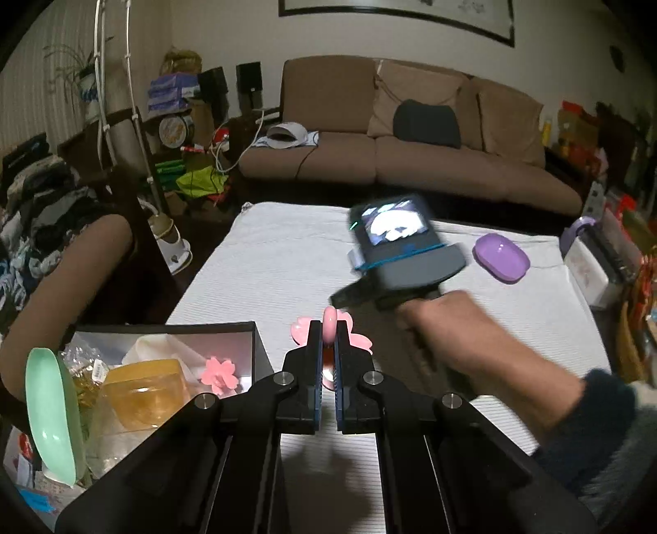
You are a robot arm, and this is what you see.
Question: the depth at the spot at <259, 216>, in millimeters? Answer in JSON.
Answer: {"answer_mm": 588}

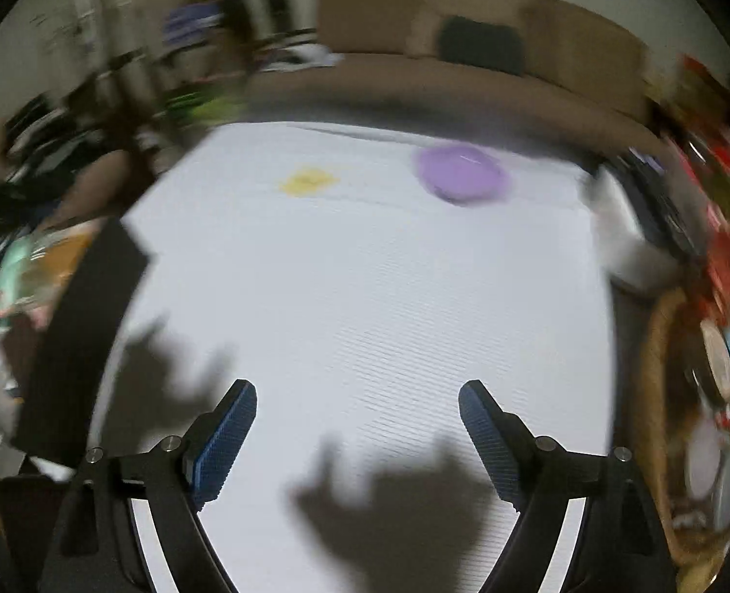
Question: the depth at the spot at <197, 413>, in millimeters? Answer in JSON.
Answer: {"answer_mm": 236}

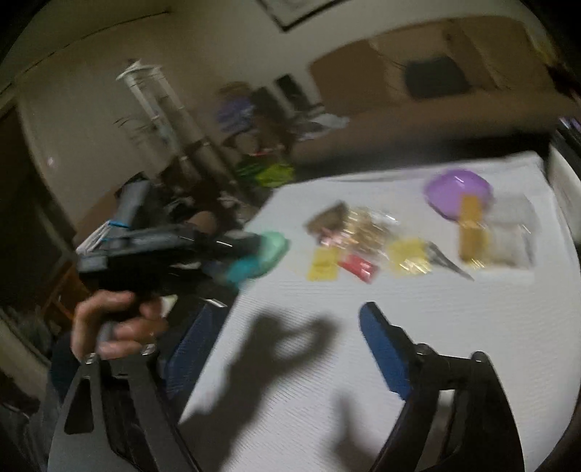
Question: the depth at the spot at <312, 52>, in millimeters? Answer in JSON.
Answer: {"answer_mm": 1300}

